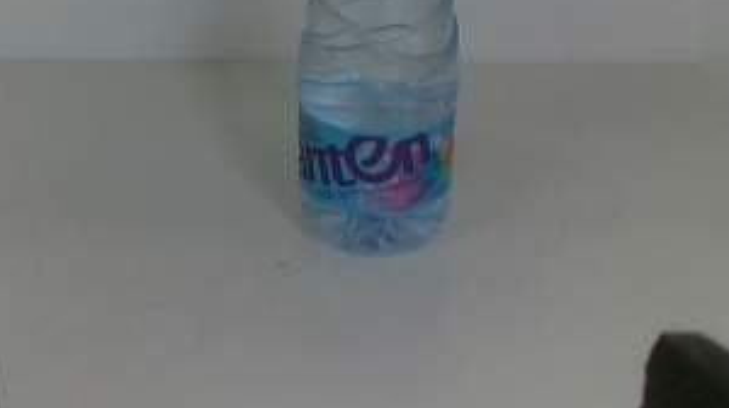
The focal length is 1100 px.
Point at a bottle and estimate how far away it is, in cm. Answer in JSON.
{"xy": [377, 40], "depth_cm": 42.2}
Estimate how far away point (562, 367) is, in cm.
39.2
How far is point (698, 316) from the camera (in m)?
0.419
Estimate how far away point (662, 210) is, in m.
0.491
